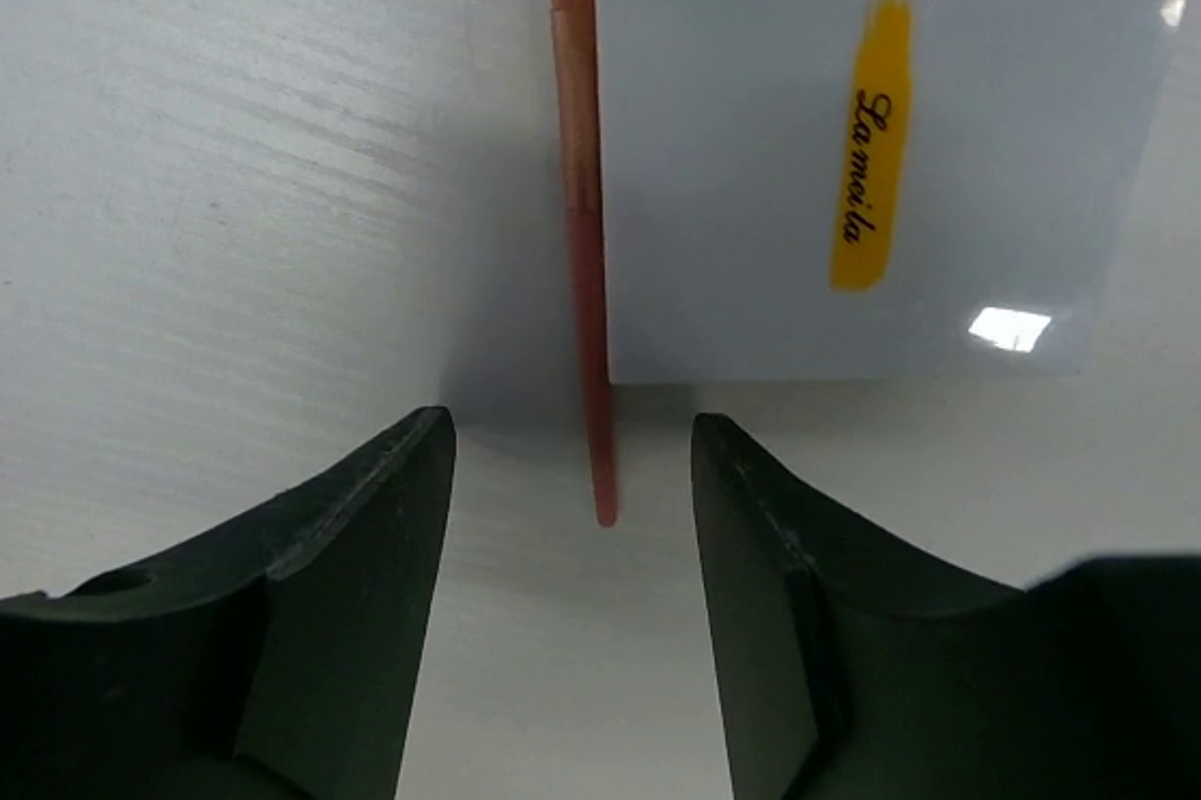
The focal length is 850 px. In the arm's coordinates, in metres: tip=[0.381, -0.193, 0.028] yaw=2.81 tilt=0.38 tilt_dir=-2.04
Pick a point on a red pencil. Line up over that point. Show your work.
Red pencil: pixel (580, 188)
Going straight down, the gripper lands at: (571, 415)
Error right in the image ≈ 0.001 m
Error up in the image ≈ 0.045 m
Image right, in the arm's axes = (cos(yaw), sin(yaw)) = (cos(2.81), sin(2.81)) = (-0.946, 0.326)
Image up, in the arm's axes = (-sin(yaw), cos(yaw)) = (-0.326, -0.946)
Move = error right · image right + error up · image up = 0.001 · (-0.946, 0.326) + 0.045 · (-0.326, -0.946) = (-0.016, -0.042) m
New position = tip + move = (0.381, -0.193) + (-0.016, -0.042) = (0.365, -0.235) m
Distance to move = √((-0.016)² + (-0.042)²) = 0.045 m
Lined up to begin with (within 0.02 m)? 0.045 ≥ 0.02, so no
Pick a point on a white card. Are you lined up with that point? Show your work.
White card: pixel (999, 82)
Going straight down, the gripper lands at: (571, 415)
Error right in the image ≈ 0.059 m
Error up in the image ≈ 0.063 m
Image right, in the arm's axes = (cos(yaw), sin(yaw)) = (cos(2.81), sin(2.81)) = (-0.946, 0.326)
Image up, in the arm's axes = (-sin(yaw), cos(yaw)) = (-0.326, -0.946)
Move = error right · image right + error up · image up = 0.059 · (-0.946, 0.326) + 0.063 · (-0.326, -0.946) = (-0.076, -0.040) m
New position = tip + move = (0.381, -0.193) + (-0.076, -0.040) = (0.305, -0.233) m
Distance to move = √((-0.076)² + (-0.040)²) = 0.086 m
Lined up (within 0.02 m)? 0.086 ≥ 0.02, so no
